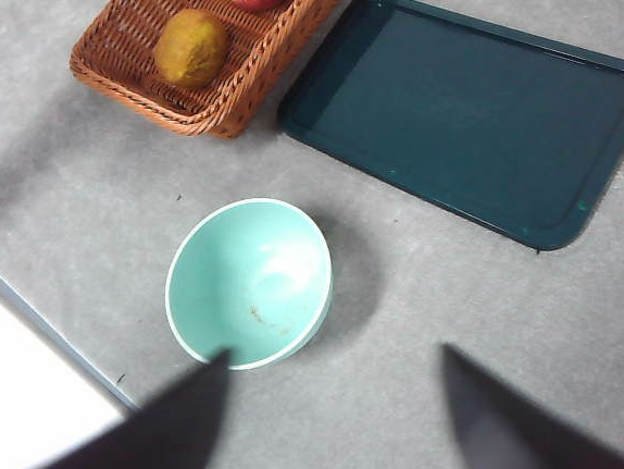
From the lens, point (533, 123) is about 36.7 centimetres away.
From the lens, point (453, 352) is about 11.9 centimetres away.
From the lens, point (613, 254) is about 32.0 centimetres away.
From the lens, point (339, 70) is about 44.2 centimetres away.
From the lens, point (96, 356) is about 40.9 centimetres away.
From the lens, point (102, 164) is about 48.7 centimetres away.
